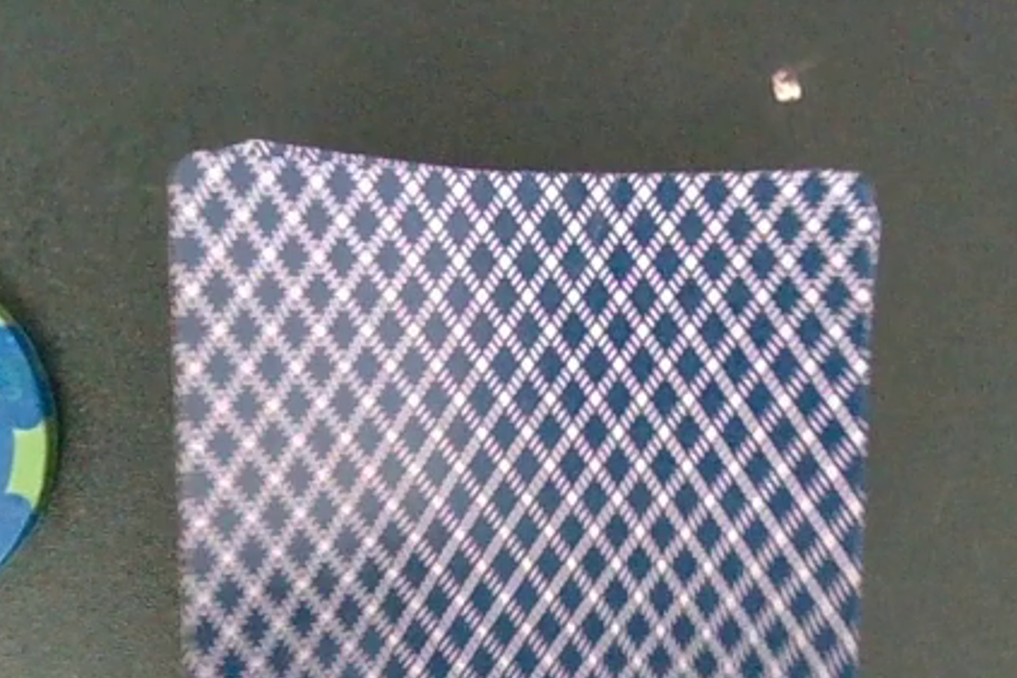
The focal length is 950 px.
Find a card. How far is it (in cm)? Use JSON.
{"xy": [513, 506], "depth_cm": 8.9}
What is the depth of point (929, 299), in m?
0.101
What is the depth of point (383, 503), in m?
0.087
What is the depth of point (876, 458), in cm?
10.3
